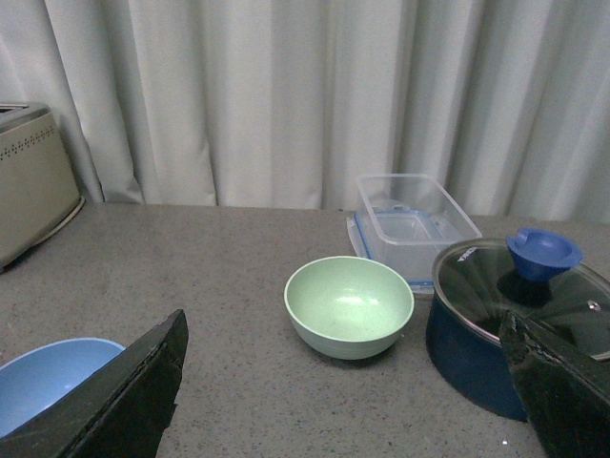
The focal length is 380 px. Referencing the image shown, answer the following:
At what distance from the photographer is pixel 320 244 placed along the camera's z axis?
587 mm

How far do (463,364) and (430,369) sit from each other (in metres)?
0.05

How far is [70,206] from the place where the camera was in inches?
25.88

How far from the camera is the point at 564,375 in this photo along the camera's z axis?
0.258 ft

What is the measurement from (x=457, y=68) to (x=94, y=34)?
0.53m

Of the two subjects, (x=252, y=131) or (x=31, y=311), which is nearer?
(x=31, y=311)

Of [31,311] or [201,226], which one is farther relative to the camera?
[201,226]

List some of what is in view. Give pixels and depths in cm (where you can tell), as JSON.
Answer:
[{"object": "glass lid", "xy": [483, 283]}, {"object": "green bowl", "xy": [349, 305], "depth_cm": 44.9}, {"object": "blue bowl", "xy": [48, 377], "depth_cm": 34.1}]

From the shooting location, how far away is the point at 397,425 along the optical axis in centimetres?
33.2

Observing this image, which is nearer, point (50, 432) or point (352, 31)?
point (50, 432)

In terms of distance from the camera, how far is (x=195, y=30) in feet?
1.78

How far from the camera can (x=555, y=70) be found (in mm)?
594

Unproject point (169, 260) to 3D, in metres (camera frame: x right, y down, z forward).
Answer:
(-0.197, 0.039, 0.548)

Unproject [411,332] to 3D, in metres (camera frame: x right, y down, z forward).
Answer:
(0.120, 0.111, 0.428)

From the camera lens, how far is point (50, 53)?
1.848 feet

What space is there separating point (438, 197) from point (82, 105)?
1.892 feet

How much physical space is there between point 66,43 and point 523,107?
2.255 ft

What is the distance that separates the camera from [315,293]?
44.3 centimetres
